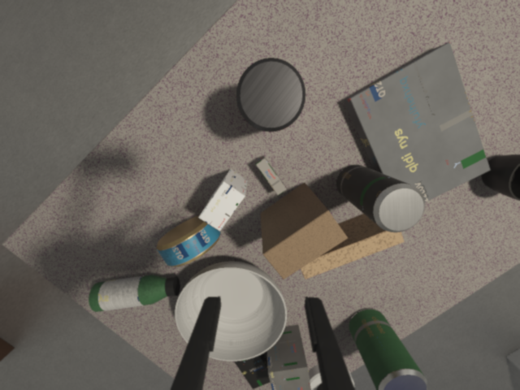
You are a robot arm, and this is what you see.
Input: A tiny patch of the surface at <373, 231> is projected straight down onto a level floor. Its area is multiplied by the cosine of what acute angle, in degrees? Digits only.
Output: 89
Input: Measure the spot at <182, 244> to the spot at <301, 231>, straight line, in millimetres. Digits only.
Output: 151
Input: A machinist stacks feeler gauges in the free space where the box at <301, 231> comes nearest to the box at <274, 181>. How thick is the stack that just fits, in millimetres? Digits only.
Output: 15
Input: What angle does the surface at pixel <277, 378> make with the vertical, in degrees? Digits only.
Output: 90
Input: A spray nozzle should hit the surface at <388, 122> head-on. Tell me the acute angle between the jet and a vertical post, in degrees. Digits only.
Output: 0
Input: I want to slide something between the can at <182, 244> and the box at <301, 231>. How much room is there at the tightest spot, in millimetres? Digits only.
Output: 59
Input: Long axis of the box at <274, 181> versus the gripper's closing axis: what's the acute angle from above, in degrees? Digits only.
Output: 55
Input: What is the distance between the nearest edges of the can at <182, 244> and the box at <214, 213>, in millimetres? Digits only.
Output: 11
